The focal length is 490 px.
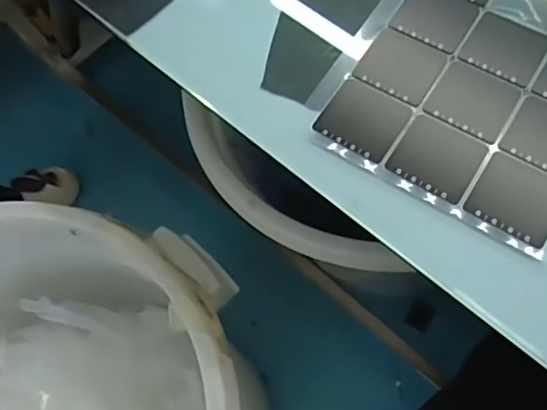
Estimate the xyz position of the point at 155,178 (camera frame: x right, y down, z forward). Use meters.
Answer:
(-0.280, -0.063, 1.285)

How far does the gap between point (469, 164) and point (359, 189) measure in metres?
0.077

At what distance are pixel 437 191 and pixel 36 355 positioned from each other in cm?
55.4

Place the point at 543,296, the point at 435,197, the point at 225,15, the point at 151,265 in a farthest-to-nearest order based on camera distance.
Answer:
1. the point at 151,265
2. the point at 225,15
3. the point at 435,197
4. the point at 543,296

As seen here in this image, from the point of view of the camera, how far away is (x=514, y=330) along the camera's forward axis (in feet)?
0.902

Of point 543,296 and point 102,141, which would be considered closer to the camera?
point 543,296

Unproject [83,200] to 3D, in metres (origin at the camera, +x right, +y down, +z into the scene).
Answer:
(-0.438, -0.008, 1.270)

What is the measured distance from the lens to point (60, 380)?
0.650 m

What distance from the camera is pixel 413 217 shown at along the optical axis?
314mm

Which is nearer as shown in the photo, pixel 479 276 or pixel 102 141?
pixel 479 276

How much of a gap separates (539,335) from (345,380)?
781 millimetres

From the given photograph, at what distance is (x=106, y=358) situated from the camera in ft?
2.247

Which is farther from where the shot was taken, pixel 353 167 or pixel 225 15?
pixel 225 15

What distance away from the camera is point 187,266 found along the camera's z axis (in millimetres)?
568

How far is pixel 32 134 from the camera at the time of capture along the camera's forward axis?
129.6cm

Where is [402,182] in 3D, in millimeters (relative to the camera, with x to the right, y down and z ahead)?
(87, -15, 320)

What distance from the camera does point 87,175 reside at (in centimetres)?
128.3

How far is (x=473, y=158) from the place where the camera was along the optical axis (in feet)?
1.033

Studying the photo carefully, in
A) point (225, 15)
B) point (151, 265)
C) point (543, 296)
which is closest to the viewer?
point (543, 296)

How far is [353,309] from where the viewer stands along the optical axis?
94.6cm

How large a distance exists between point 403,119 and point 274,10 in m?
0.142

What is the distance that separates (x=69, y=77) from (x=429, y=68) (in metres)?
1.138

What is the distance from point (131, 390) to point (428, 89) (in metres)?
0.564
